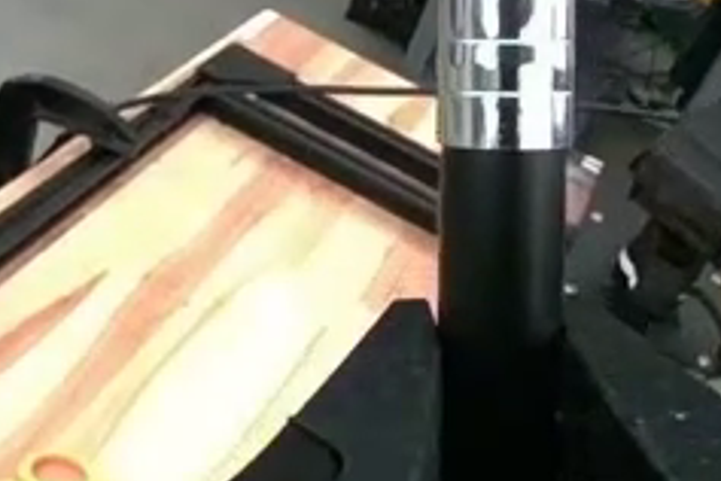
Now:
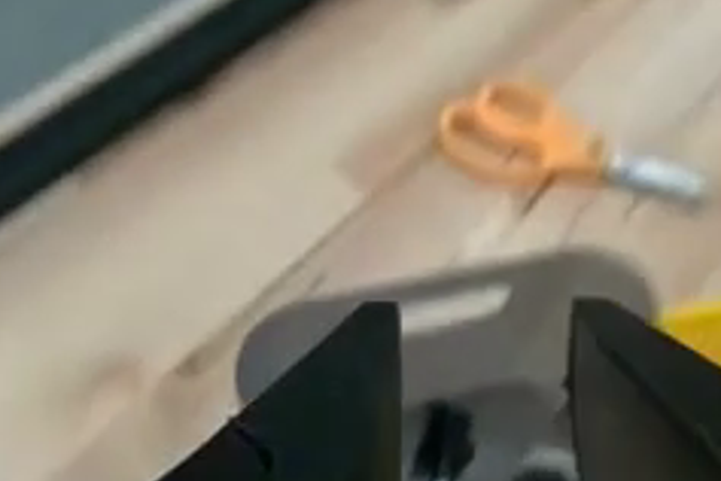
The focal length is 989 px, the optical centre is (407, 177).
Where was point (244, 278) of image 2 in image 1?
out of view
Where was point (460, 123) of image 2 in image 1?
out of view
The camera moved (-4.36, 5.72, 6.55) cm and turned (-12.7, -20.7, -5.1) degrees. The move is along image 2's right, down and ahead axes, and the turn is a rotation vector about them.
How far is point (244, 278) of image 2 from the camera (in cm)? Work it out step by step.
Same point in image 1: out of view, so can't triangulate
Depth ≈ 39.3 cm
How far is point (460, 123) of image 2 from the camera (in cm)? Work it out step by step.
Same point in image 1: out of view, so can't triangulate
Depth ≈ 46.0 cm
